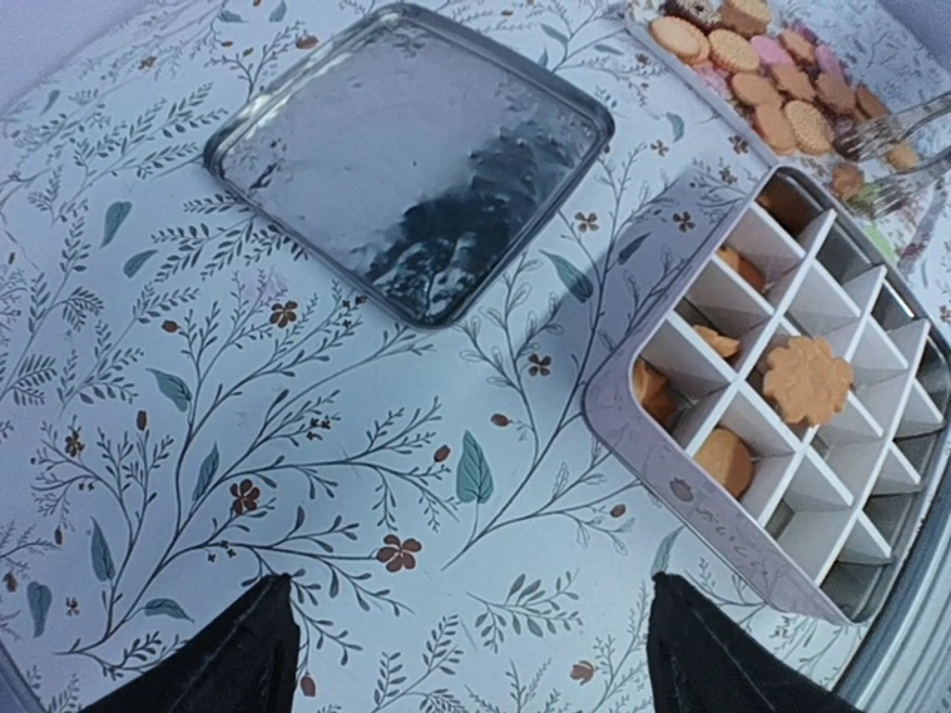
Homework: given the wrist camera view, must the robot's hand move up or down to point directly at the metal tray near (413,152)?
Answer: up
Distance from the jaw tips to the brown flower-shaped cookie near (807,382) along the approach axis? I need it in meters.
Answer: 0.106
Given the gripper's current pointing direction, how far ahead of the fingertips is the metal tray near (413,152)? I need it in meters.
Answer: 0.226
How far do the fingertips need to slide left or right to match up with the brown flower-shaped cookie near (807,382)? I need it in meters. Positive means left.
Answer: -0.150
